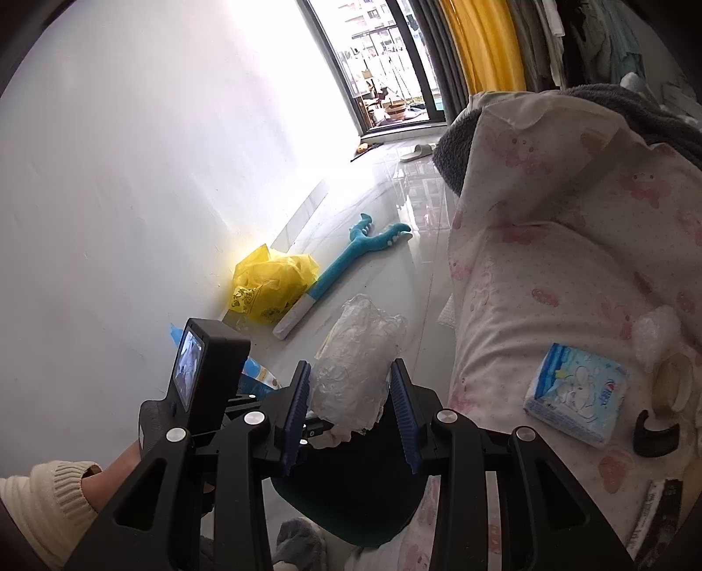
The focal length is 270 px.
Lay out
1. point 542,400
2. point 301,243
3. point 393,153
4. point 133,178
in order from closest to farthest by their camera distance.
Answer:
point 542,400 → point 133,178 → point 301,243 → point 393,153

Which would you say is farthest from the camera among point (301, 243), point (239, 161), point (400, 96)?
point (400, 96)

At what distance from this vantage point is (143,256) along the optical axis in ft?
2.150

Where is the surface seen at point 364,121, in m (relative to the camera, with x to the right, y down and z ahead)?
(0.122, -1.495, 1.959)

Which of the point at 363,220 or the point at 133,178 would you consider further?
the point at 363,220

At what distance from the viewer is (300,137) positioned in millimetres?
1310

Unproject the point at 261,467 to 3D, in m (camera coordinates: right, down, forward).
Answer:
(-0.025, 0.048, 0.062)

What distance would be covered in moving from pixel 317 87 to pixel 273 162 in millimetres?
828

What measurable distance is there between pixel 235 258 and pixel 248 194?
0.284 m

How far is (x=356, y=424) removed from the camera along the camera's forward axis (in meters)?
0.111

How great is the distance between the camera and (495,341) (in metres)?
0.205

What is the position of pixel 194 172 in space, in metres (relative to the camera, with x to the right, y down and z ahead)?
(-0.566, -0.450, 0.785)

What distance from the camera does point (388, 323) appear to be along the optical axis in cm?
13.0

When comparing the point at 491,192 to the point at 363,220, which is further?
the point at 363,220

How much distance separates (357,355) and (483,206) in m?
0.229

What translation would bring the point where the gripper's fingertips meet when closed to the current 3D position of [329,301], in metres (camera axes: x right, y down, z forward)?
(-0.074, -0.017, 0.815)

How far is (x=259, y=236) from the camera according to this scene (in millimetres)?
1111

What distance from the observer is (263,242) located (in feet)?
3.733

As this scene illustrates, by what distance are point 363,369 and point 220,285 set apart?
3.187ft

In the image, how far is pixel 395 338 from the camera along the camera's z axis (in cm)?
12.7

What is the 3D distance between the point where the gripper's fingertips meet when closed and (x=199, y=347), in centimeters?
9.7

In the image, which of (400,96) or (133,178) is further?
(400,96)

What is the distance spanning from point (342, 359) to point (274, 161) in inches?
50.93

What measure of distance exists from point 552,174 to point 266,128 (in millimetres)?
1278

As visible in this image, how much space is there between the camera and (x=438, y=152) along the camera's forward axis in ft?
0.998

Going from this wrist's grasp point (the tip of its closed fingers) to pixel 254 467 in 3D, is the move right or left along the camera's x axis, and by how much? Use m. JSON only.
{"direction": "left", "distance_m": 0.027}

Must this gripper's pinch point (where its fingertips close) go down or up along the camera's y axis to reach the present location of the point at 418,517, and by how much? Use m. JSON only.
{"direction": "down", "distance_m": 0.164}
